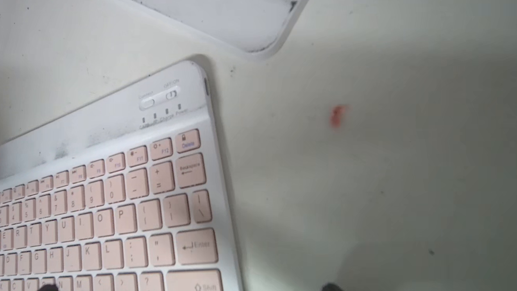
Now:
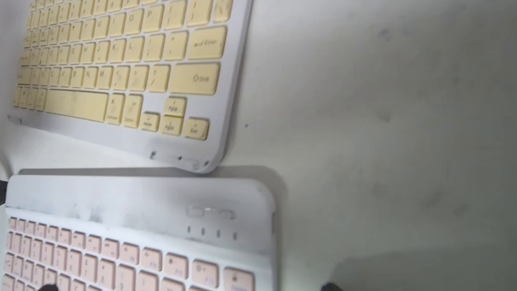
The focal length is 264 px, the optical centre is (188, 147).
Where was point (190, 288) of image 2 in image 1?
out of view
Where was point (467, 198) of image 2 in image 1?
out of view
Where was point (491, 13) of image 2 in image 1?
out of view
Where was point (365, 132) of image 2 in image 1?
out of view
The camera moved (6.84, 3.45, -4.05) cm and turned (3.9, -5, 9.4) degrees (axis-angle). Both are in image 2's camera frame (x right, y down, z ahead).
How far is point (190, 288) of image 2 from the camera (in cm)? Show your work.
In image 1: out of view, so can't triangulate
Estimated depth ≈ 13.2 cm
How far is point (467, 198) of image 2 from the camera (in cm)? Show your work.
In image 1: out of view, so can't triangulate
Estimated depth ≈ 8.1 cm
